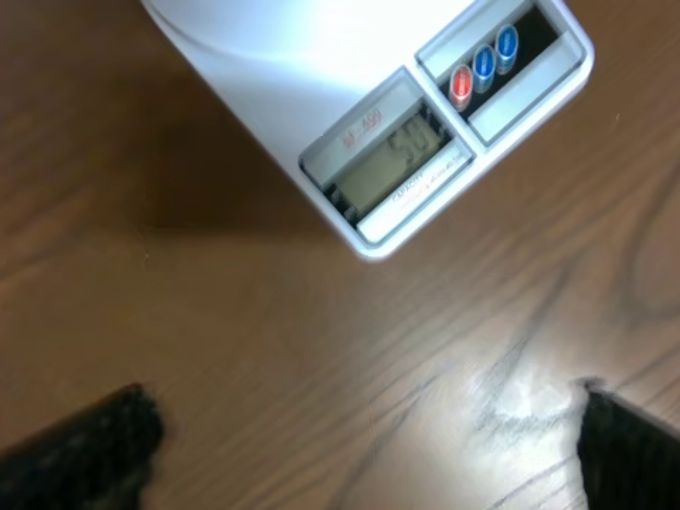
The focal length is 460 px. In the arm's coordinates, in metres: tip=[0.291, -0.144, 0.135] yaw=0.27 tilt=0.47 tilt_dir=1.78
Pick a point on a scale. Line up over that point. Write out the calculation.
Scale: pixel (388, 92)
Going straight down, the gripper lands at: (361, 323)
Gap right in the image ~ 0.011 m
Gap up in the image ~ 0.111 m
Image right, in the arm's axes = (cos(yaw), sin(yaw)) = (cos(0.27), sin(0.27)) = (0.964, 0.267)
Image up, in the arm's axes = (-sin(yaw), cos(yaw)) = (-0.267, 0.964)
Move = gap right * image right + gap up * image up = 0.011 * (0.964, 0.267) + 0.111 * (-0.267, 0.964) = (-0.019, 0.110) m
Target = tip + move = (0.291, -0.144) + (-0.019, 0.110) = (0.272, -0.034) m
Length of the move = sqrt((-0.019)**2 + 0.110**2) = 0.112 m
Lined up to begin with (within 0.02 m)? 0.112 >= 0.02, so no
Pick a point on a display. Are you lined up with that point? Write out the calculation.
Display: pixel (411, 146)
Going straight down, the gripper lands at: (361, 323)
Gap right in the image ~ 0.022 m
Gap up in the image ~ 0.087 m
Image right, in the arm's axes = (cos(yaw), sin(yaw)) = (cos(0.27), sin(0.27)) = (0.964, 0.267)
Image up, in the arm's axes = (-sin(yaw), cos(yaw)) = (-0.267, 0.964)
Move = gap right * image right + gap up * image up = 0.022 * (0.964, 0.267) + 0.087 * (-0.267, 0.964) = (-0.002, 0.090) m
Target = tip + move = (0.291, -0.144) + (-0.002, 0.090) = (0.289, -0.054) m
Length of the move = sqrt((-0.002)**2 + 0.090**2) = 0.090 m
Lined up (within 0.02 m)? 0.090 >= 0.02, so no
